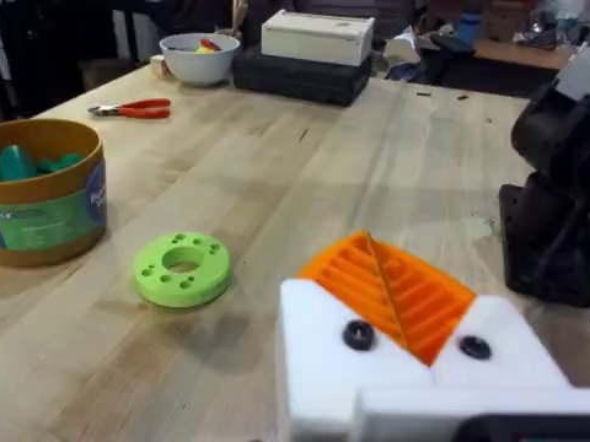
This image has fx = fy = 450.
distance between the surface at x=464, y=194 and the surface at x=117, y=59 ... 217.9 cm.
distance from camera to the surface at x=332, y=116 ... 76.7 cm.
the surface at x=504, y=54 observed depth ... 169.2 cm.
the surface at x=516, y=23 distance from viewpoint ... 183.1 cm.
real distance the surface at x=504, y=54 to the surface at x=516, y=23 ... 24.4 cm.
